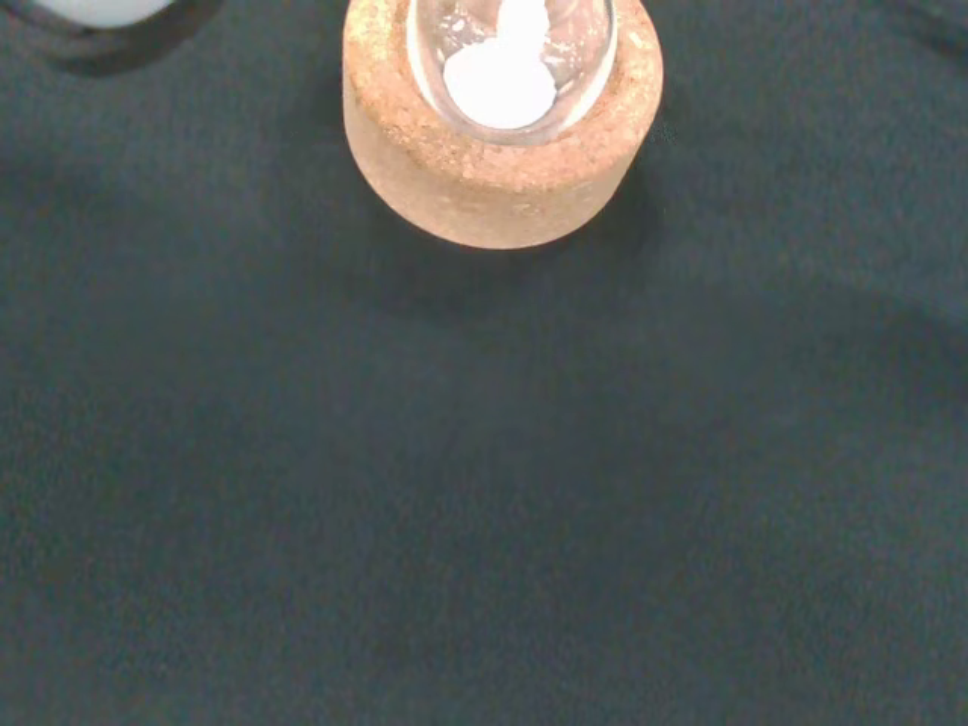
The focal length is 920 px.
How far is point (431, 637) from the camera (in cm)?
20.4
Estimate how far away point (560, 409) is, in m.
0.227
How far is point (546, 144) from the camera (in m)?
0.218
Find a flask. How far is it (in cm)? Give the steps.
Pixel: (507, 68)
Endpoints: (413, 71), (610, 71)
Apparent size = 610 − 413 = 197 px
True size ≈ 4.8 cm
Distance from the camera = focal length × true size / apparent size = 920 × 4.8 / 197 = 22.4 cm
